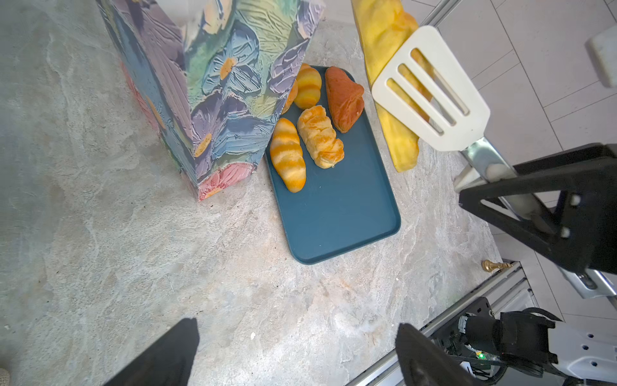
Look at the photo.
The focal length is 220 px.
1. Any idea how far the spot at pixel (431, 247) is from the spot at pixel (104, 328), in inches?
Approx. 23.9 in
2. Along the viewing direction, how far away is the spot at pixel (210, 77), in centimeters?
Approx. 14.6 cm
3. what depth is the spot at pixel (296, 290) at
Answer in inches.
Approx. 14.4 in
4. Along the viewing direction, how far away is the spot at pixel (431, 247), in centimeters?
Approx. 51.0 cm
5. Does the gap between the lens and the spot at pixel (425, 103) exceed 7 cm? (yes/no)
Yes
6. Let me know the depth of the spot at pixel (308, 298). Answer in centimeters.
Approx. 37.0 cm
